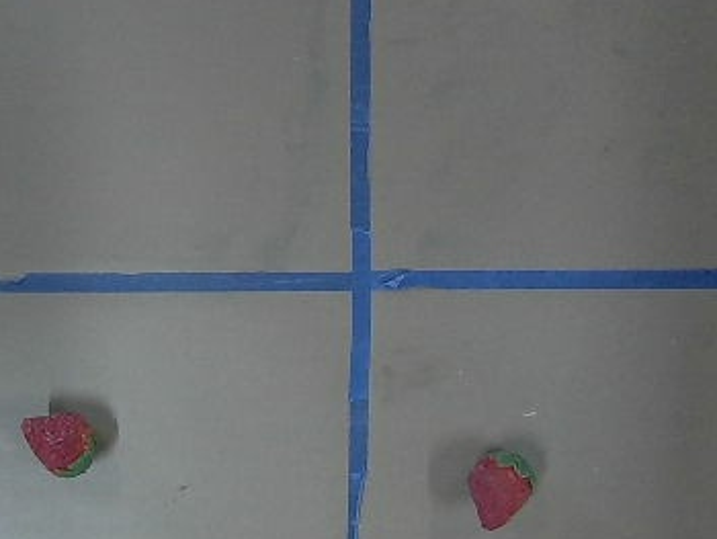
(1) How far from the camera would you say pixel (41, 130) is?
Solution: 47.8 cm
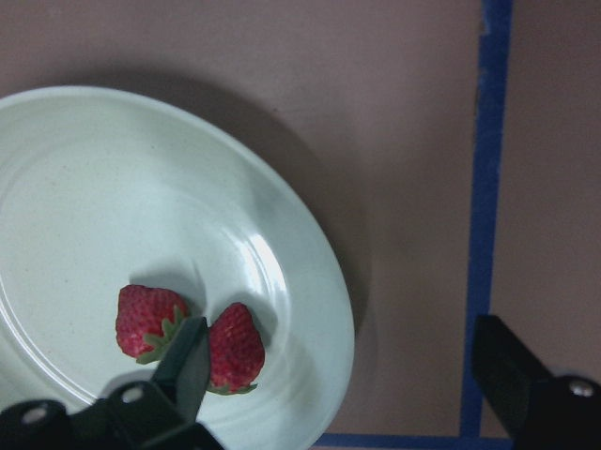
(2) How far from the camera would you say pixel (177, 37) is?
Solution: 16.0 cm
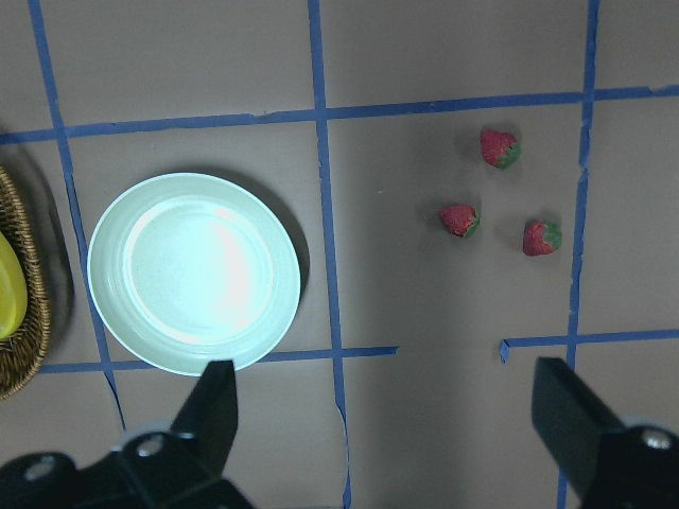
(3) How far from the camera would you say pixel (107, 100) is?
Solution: 44.0 cm
